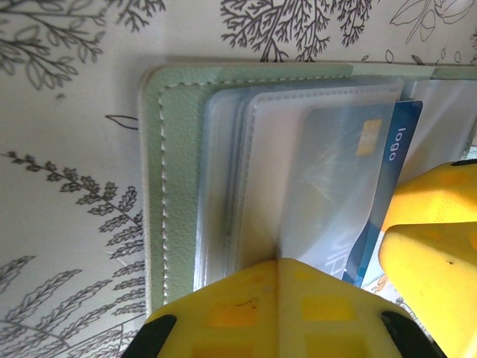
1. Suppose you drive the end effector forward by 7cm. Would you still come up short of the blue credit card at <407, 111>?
No.
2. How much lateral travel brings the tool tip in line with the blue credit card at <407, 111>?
Right: 4.3cm.
